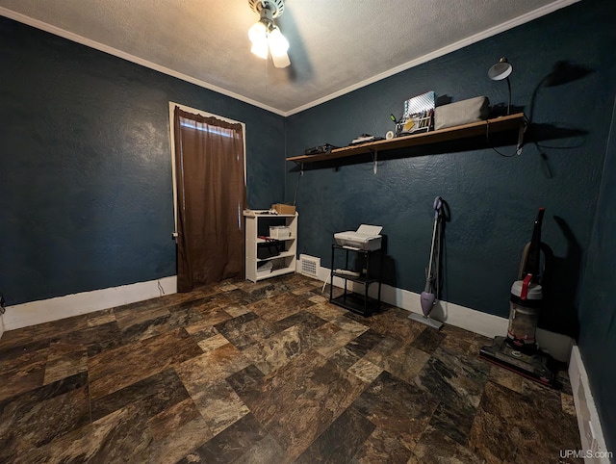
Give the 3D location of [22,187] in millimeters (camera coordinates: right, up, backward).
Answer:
(-2422, 380, -1866)

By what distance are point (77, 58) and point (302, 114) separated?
246 cm

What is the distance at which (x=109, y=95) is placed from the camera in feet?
7.14

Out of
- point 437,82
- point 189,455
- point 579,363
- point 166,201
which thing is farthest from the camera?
point 166,201

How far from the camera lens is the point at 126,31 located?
6.27ft

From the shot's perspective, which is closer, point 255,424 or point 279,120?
point 255,424

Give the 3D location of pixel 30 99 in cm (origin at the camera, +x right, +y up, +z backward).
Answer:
(-234, 112, -186)

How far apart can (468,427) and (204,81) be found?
12.6 ft

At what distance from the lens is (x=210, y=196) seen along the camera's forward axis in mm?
2850

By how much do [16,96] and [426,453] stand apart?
3699 millimetres

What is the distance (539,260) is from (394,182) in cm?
136

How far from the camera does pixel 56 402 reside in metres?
1.19

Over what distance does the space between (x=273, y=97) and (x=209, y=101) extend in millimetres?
859

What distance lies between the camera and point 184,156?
8.57 feet

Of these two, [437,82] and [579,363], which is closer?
[579,363]

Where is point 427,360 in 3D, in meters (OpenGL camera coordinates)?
(0.87, -0.93, -1.59)

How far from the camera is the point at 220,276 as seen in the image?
3.00 metres

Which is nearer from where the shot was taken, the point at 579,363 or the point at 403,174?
the point at 579,363

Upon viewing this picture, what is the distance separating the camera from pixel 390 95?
8.04 feet

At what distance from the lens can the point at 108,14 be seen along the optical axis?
1.74 m

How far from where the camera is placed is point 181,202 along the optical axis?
261 cm

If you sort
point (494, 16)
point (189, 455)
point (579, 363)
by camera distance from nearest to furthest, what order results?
point (189, 455), point (579, 363), point (494, 16)

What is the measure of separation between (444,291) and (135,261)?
129 inches
